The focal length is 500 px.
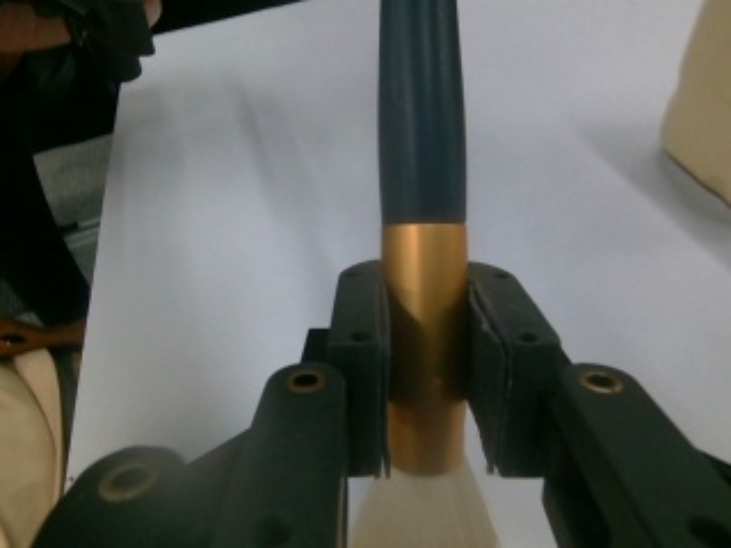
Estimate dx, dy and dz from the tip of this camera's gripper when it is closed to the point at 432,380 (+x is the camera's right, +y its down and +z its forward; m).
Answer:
(0.000, 0.013, -0.024)

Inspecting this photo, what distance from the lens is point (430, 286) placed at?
8.4 cm

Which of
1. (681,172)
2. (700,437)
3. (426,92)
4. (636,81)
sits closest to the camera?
(426,92)

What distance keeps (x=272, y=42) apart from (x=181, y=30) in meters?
0.109

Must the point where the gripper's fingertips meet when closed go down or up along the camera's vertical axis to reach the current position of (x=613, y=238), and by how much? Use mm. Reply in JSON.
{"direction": "up", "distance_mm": 23}

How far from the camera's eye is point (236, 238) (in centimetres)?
26.6

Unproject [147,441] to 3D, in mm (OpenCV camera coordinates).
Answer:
(-86, 67, 198)

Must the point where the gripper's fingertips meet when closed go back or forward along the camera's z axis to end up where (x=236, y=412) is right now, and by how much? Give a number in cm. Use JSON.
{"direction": "forward", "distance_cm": 8.9}

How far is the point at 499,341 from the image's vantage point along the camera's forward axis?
0.239 feet

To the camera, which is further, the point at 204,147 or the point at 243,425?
the point at 204,147

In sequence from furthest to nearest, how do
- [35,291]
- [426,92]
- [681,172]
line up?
[35,291] → [681,172] → [426,92]

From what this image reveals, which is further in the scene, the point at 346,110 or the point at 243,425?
the point at 346,110

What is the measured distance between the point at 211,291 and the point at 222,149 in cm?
11.8

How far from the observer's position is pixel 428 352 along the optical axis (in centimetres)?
8.7

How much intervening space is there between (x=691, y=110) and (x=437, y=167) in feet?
0.679

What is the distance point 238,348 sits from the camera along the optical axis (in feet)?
0.726

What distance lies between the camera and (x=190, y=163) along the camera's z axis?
12.49 inches

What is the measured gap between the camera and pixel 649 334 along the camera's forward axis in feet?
0.639

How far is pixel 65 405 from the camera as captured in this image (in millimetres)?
325

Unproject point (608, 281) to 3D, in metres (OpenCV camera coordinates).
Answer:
(0.106, 0.003, 0.213)

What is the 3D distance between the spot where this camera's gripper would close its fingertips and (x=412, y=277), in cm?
2.9

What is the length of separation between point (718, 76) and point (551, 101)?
10.6 cm

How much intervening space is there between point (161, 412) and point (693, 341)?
0.215 metres

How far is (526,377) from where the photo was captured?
0.230ft

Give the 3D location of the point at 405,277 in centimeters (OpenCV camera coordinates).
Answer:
(0.7, 0.1, 8.5)

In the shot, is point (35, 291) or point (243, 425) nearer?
point (243, 425)

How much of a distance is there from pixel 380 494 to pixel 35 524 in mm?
221
